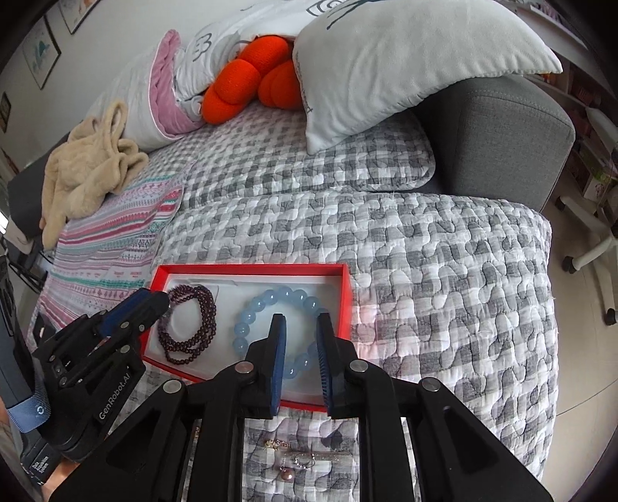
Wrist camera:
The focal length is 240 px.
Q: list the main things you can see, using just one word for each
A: gripper, tray, beads, jewelry, quilt, sofa, pillow, towel
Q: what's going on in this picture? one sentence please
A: a black gripper is reaching over a sofa with a grey and white checked cover, where a red-rimmed tray holds a loop of dark beads and a ring of light blue beads.
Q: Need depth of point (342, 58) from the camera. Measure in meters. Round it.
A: 0.22
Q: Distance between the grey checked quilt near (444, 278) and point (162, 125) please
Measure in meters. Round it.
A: 0.85
